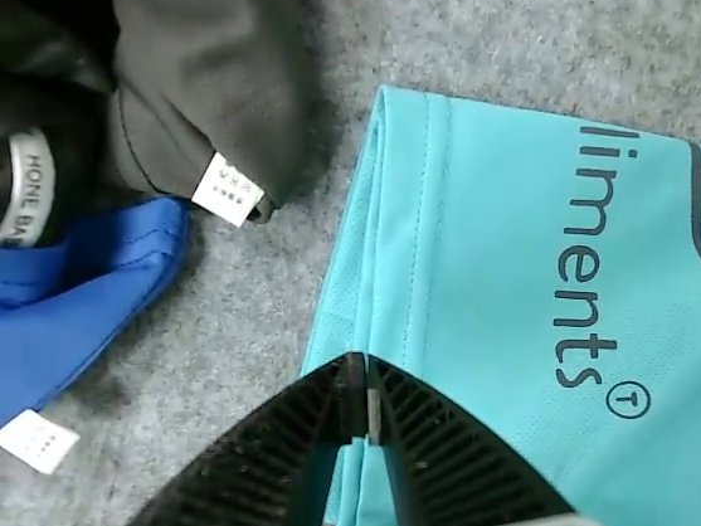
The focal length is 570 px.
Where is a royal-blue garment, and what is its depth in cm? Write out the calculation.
Location: (71, 295)
Opposite edges: (25, 249), (114, 337)
Size in the image = √((114 - 25)² + (337 - 249)²) = 125 px
Physical size ≈ 3.1 cm
Depth = focal length · physical size / size in the image = 570 · 3.1 / 125 = 14.1 cm
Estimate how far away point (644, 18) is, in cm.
17.4
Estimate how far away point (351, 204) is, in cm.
17.3
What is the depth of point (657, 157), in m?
0.169
